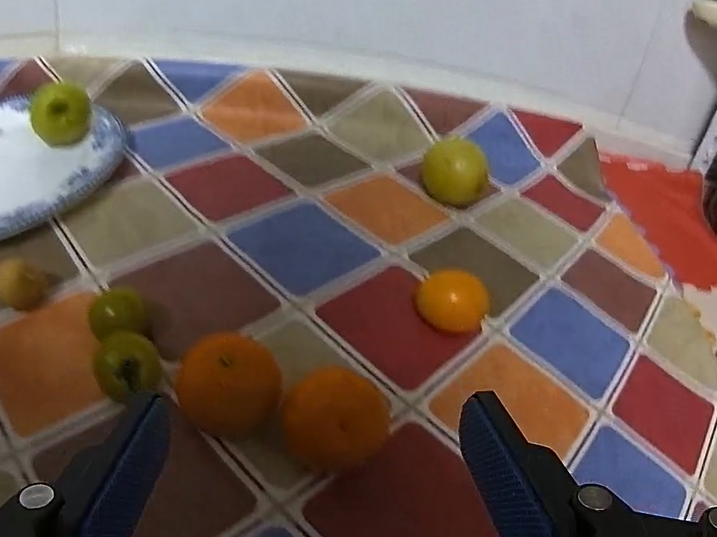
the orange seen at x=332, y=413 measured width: 4.0 centimeters.
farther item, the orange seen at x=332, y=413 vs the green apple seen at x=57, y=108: The green apple.
